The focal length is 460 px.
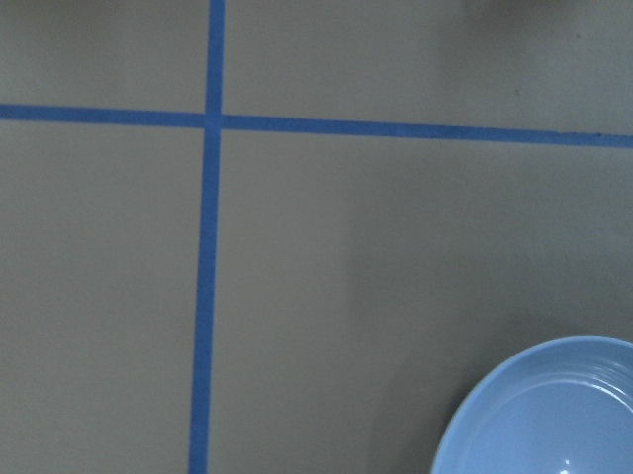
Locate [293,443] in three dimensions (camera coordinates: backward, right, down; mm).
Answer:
(-256, -13, 114)

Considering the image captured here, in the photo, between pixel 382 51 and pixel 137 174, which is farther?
pixel 382 51

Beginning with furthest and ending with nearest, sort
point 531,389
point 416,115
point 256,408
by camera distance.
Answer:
point 416,115
point 531,389
point 256,408

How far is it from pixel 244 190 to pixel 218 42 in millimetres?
97

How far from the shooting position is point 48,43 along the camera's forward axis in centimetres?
27.4

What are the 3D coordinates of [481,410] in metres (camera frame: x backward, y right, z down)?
(-0.263, 0.094, 0.098)

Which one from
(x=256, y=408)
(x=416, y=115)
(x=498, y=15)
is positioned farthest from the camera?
(x=498, y=15)

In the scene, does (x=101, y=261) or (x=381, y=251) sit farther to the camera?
(x=381, y=251)

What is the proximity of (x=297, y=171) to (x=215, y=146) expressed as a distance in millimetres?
52

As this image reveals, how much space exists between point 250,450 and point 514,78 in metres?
0.294

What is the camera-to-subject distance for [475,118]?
0.308 metres

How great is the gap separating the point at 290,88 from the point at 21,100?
0.158m

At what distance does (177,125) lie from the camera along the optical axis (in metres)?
0.277

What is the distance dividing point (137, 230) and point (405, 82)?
0.193 m

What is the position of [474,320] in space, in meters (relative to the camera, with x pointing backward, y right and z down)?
(-0.284, 0.097, 0.050)

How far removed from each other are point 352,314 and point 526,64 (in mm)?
215

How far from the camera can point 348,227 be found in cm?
28.2

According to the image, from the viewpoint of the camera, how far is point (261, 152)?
0.925 feet

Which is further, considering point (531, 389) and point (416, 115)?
point (416, 115)

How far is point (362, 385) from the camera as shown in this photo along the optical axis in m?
0.267

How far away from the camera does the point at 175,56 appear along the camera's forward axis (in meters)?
0.285

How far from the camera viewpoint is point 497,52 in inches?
12.58

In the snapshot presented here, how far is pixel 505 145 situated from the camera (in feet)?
1.011
